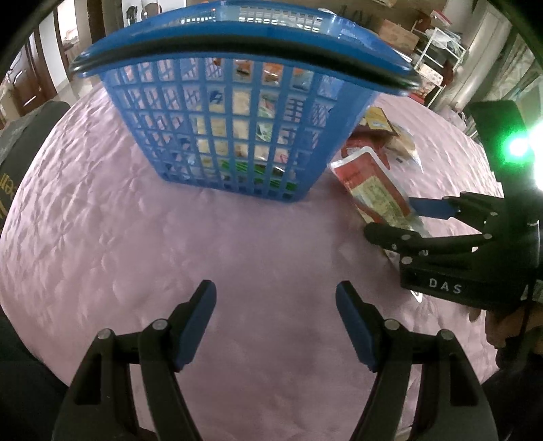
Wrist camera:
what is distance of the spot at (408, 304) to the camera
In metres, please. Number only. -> 0.145
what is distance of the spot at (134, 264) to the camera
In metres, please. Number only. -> 0.127
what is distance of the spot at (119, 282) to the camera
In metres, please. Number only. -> 0.119
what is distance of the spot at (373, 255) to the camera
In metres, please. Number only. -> 0.159
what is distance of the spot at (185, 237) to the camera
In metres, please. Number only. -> 0.143
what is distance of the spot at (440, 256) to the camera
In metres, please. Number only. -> 0.091
